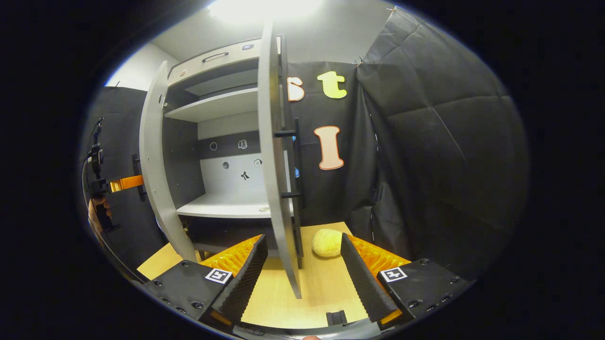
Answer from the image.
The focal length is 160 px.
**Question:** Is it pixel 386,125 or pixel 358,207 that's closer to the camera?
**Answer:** pixel 386,125

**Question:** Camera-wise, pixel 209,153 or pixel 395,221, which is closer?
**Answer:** pixel 209,153

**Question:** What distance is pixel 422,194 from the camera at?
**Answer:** 54.3 centimeters

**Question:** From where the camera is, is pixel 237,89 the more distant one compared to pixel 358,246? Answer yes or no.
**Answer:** yes

